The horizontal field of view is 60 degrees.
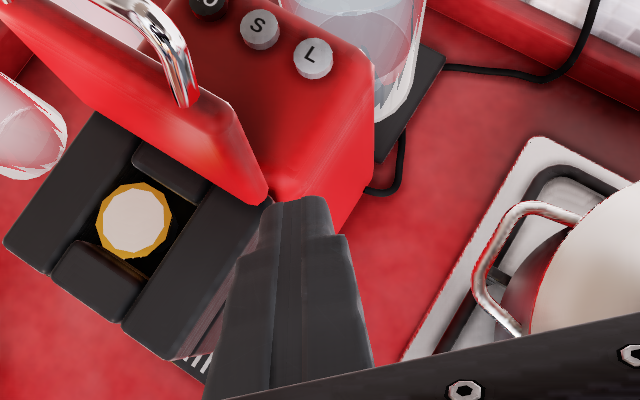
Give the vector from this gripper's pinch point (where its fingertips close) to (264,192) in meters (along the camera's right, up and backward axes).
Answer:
(-0.016, 0.014, -0.043)

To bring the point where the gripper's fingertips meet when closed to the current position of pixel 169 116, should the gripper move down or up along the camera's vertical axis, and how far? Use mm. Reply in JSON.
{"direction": "up", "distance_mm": 36}

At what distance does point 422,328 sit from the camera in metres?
0.42

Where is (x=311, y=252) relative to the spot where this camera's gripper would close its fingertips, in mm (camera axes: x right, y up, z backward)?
(4, -2, 48)

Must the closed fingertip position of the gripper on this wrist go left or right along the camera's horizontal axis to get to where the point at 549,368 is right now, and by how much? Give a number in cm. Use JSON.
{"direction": "right", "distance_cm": 3.4}

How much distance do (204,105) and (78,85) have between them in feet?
0.28

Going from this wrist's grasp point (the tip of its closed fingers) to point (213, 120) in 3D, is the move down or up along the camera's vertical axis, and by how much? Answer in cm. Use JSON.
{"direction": "up", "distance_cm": 3.4}

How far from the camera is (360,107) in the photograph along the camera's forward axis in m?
0.27

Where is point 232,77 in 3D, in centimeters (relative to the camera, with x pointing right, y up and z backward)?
(-4.1, 5.8, -26.1)

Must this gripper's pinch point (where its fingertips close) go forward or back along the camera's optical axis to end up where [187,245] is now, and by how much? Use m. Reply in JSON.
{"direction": "forward", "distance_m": 0.061}

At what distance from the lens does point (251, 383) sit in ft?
0.31

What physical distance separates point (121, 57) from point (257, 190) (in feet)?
0.24

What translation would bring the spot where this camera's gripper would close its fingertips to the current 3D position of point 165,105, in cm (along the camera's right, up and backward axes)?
(-3.9, 3.9, 2.1)

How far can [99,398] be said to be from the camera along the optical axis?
1.436ft

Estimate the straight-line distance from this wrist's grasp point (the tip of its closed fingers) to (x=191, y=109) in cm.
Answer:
5.4

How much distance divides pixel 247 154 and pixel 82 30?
6.3cm

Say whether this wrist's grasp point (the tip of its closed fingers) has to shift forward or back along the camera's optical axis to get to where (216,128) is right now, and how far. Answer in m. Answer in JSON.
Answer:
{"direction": "back", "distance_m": 0.025}

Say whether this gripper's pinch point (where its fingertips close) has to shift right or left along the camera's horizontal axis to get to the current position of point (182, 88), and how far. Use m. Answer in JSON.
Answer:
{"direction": "left", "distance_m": 0.032}

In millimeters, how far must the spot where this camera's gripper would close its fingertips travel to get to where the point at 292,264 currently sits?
50

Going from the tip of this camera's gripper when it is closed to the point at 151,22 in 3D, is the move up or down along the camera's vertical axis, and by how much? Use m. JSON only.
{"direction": "up", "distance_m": 0.054}
